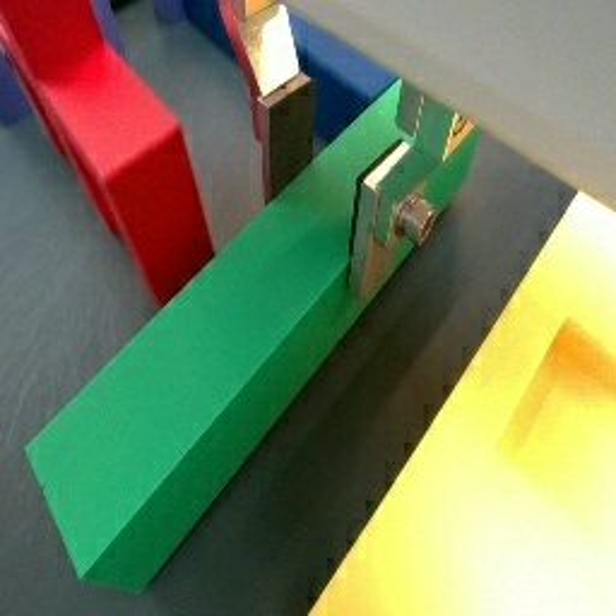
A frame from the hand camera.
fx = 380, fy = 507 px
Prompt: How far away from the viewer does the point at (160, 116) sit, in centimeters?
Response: 13.4 cm

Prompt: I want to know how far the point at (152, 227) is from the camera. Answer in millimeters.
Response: 142 mm

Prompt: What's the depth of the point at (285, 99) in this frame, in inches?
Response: 5.1 in

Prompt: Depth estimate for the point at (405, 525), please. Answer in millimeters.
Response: 84 mm

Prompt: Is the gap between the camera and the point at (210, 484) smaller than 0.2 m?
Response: Yes

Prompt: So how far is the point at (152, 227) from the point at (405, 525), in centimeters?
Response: 11.5 cm

